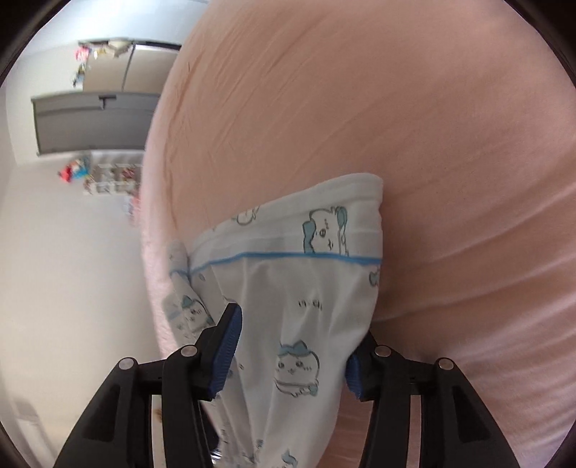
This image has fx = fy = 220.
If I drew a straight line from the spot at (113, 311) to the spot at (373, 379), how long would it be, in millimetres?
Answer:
2254 mm
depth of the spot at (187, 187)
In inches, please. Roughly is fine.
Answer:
12 in
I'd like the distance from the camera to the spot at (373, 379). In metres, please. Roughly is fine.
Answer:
0.07 m
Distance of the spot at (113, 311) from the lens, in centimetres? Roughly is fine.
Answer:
152 cm
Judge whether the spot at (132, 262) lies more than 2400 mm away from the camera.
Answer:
no
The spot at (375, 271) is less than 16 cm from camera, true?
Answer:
yes
